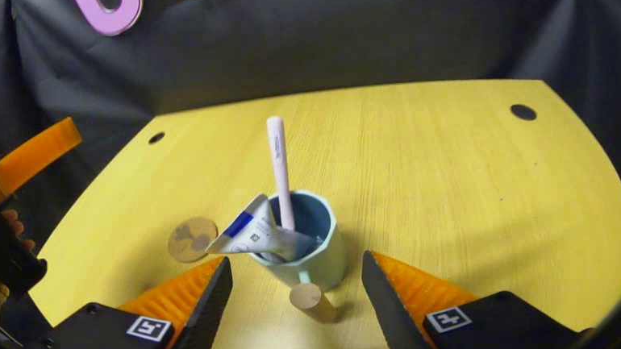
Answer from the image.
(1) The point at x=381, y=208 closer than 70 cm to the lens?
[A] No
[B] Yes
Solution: B
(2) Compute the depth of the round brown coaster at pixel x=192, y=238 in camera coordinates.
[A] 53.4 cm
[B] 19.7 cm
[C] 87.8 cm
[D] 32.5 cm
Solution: D
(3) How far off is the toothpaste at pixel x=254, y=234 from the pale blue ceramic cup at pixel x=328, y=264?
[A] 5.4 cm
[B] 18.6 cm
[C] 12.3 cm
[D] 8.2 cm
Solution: D
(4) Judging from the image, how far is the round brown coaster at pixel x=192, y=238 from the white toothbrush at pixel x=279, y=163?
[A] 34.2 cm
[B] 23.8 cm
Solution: B
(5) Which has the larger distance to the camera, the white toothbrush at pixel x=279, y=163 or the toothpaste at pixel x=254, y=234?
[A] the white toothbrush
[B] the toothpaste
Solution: A
